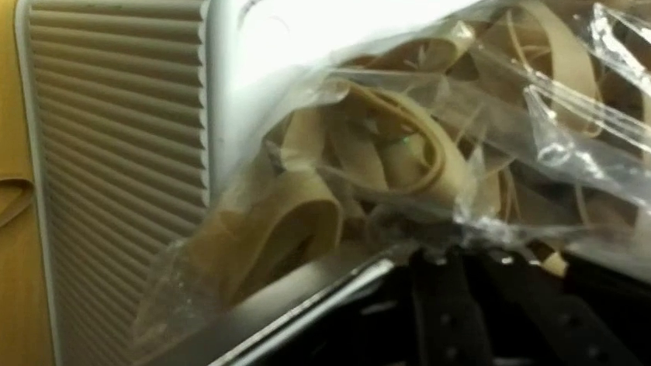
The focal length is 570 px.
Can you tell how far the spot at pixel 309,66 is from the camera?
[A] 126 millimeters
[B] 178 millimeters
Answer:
B
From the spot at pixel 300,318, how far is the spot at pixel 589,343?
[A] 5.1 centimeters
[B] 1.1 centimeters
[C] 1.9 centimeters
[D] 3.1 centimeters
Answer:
A
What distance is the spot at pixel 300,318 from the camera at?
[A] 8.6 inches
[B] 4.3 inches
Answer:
B
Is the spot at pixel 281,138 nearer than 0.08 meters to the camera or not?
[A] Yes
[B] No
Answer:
B
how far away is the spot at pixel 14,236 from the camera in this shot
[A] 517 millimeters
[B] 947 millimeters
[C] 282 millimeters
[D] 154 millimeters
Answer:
C
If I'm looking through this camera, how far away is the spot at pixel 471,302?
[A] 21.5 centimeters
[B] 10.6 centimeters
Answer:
B
